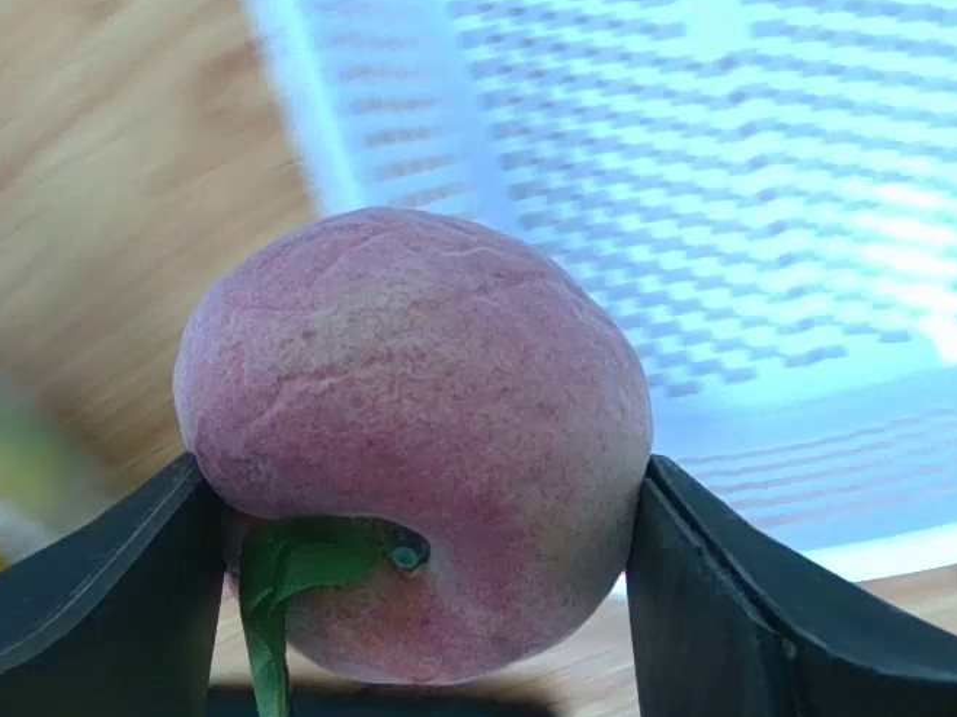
1. Is the gap between the gripper fingertips and the pink fruit located at column 407, row 378 larger than 0.077 m, measured in a straight line?
No.
2. Holding the gripper in place, would the green leaf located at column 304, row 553 need a rightward shift to come in line with it?
Yes.
3. In screen terms, is the pink fruit located at column 407, row 378 up or down from the green leaf?
Up.
